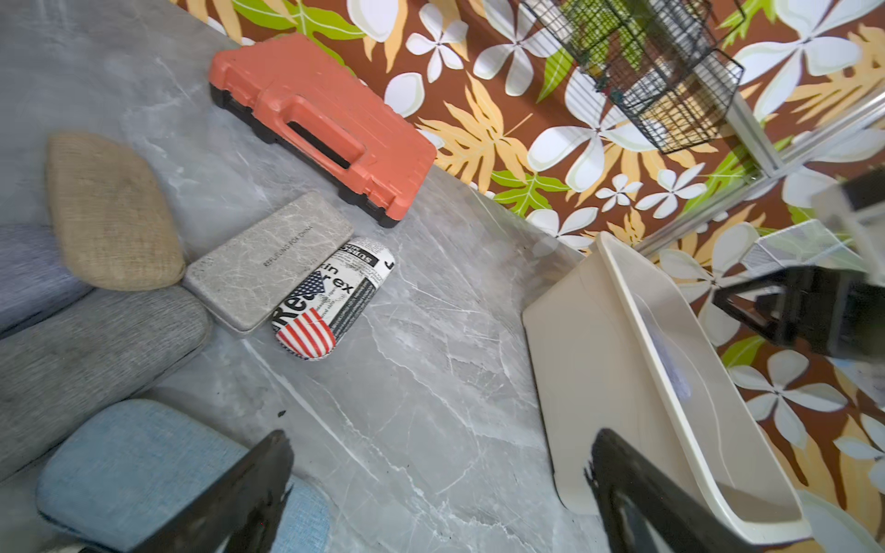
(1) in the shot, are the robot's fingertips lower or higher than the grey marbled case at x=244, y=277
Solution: Lower.
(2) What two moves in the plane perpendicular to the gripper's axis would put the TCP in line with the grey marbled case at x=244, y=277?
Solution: Left 6.6 inches and down 1.4 inches.
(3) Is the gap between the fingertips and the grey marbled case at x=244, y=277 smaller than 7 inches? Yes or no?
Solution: No.
